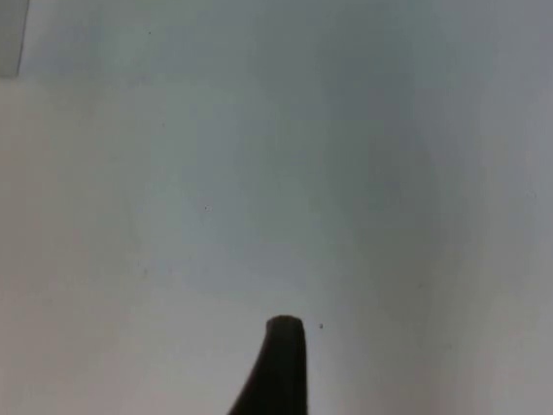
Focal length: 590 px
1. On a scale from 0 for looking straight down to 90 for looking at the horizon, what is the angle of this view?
about 9°
